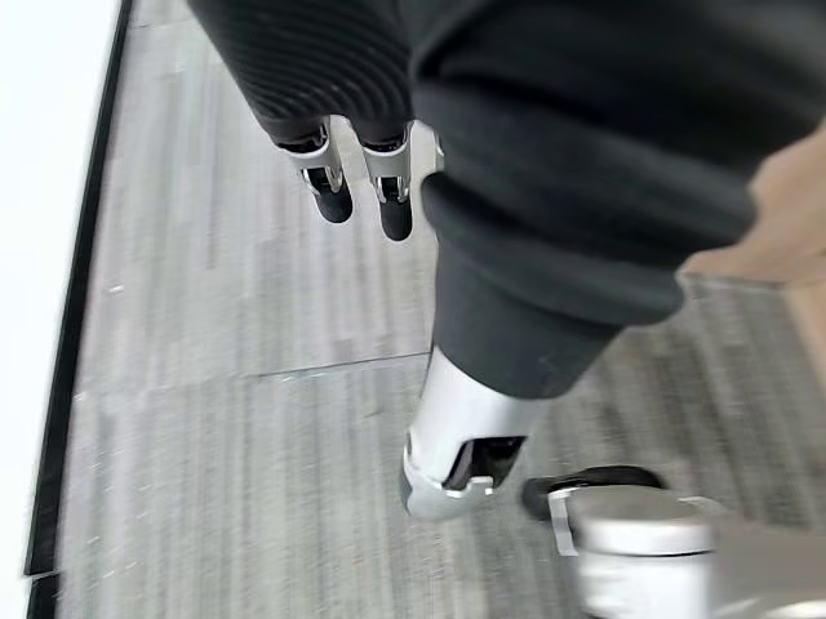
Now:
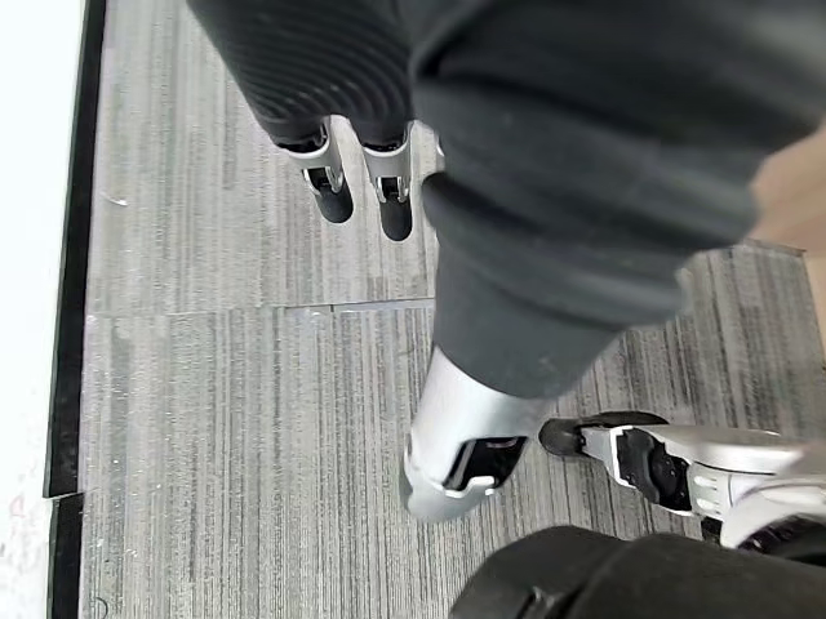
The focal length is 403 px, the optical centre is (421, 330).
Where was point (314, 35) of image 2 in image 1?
on the gripper
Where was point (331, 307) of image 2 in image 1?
[301, 372]
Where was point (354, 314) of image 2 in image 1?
[323, 377]
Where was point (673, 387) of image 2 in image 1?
[661, 437]
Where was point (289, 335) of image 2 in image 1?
[262, 403]
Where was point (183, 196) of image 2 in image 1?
[171, 278]
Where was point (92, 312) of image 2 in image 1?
[81, 391]
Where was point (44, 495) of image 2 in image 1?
[23, 576]
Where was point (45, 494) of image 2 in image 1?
[24, 574]
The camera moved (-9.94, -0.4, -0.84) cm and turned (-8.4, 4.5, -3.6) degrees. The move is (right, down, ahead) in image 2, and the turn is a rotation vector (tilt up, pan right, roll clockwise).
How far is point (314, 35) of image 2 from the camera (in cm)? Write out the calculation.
In image 1: it moves with the camera, so can't triangulate
Depth ≈ 6.5 cm
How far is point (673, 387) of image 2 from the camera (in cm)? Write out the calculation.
In image 1: (661, 437)
Lens distortion: small
Corrected for the turn = (661, 437) rotated by (8.4, -4.5, 3.6) degrees = (609, 385)
Parallax in x = 609 - 673 = -64 px
Pixels from centre = 609 - 421 = 188 px
Depth = (focal length * move right - pixels from centre * move ahead) / parallax = (403 * (-9.94) - 188 * (-0.84)) / (-64) = (-4005.82 - (-157.92)) / (-64) = -3847.9 / (-64) = 60.1 cm
